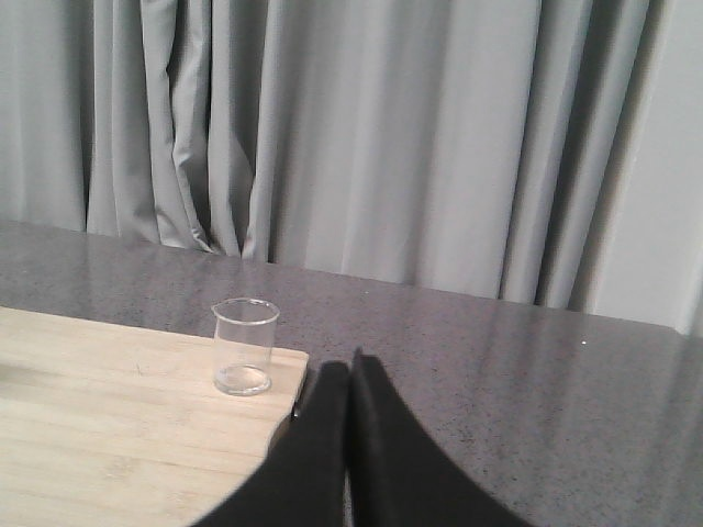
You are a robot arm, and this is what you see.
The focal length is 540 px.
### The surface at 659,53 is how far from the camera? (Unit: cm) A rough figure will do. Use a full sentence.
Looking through the camera, the surface at 659,53 is about 68 centimeters away.

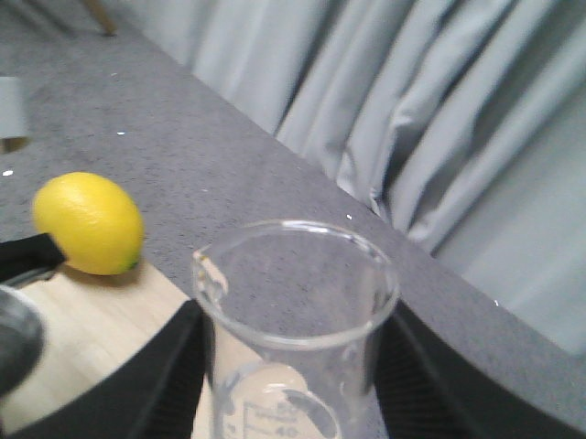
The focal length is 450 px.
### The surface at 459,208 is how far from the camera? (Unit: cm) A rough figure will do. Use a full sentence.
Looking through the camera, the surface at 459,208 is about 55 centimeters away.

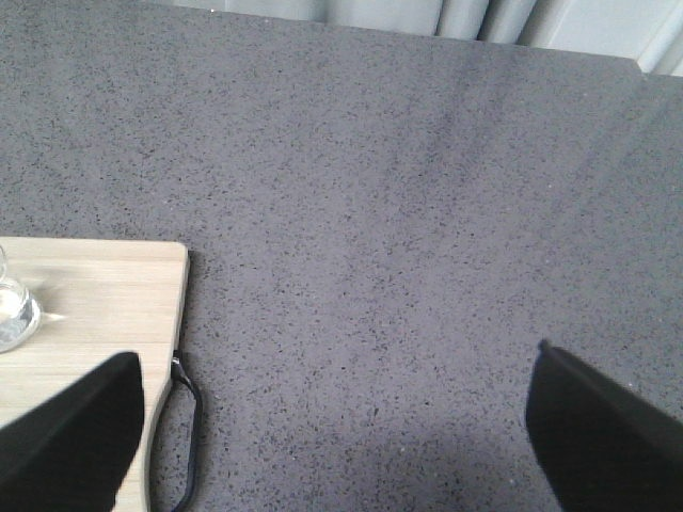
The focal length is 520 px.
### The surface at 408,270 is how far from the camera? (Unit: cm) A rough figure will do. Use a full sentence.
Looking through the camera, the surface at 408,270 is about 41 centimeters away.

